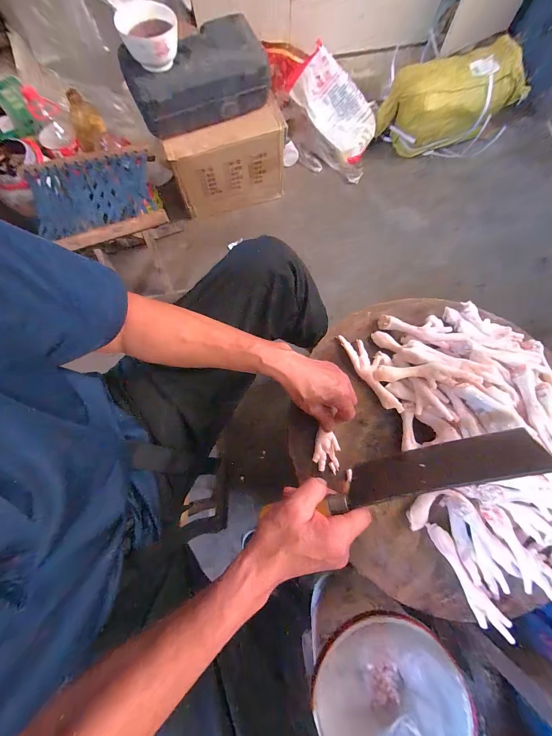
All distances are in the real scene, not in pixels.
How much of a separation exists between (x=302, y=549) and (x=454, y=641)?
1.262ft

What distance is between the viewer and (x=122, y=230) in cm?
59.7

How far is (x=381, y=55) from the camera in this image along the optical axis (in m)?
0.92

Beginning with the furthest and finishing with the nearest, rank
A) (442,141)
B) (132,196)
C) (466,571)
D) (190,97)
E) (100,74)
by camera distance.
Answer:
(442,141) > (100,74) > (190,97) > (132,196) > (466,571)

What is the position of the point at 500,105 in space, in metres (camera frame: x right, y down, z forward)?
(0.734, -0.860, 0.887)

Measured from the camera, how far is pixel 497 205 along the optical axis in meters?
0.92

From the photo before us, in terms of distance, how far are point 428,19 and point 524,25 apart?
0.948 ft

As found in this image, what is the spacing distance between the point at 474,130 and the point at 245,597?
4.534ft

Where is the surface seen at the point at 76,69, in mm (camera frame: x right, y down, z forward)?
(-590, -884, 803)

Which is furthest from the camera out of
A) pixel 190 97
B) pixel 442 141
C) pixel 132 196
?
pixel 442 141

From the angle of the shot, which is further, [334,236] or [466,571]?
[334,236]

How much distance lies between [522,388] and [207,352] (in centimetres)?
42.7

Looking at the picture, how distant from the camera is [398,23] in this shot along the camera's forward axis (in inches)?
33.22

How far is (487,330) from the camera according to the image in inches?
16.76

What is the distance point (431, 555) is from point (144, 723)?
0.36m

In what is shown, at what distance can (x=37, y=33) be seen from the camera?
0.76m

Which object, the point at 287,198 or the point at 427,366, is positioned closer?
the point at 427,366

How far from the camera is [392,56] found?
3.026 ft

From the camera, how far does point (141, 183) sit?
633mm

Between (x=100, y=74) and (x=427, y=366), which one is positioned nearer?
(x=427, y=366)

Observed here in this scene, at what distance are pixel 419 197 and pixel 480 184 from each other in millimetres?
206

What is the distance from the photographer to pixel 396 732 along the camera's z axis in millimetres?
430

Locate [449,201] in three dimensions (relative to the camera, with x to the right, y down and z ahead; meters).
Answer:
(0.614, -0.589, 0.960)
